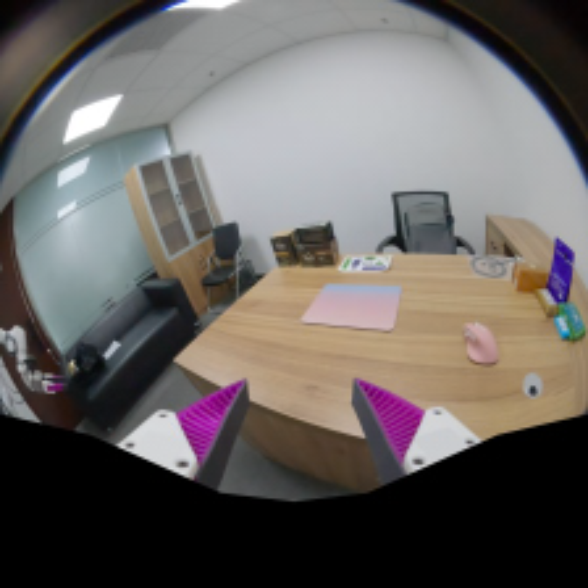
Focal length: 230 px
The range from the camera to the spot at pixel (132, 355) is 1.44 meters.
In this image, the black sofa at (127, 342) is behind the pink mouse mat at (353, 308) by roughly 0.95 meters.
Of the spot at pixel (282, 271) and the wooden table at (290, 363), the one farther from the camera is the spot at pixel (282, 271).
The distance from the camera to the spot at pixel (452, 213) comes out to 1.48 meters.
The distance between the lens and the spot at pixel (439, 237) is 1.16 meters.
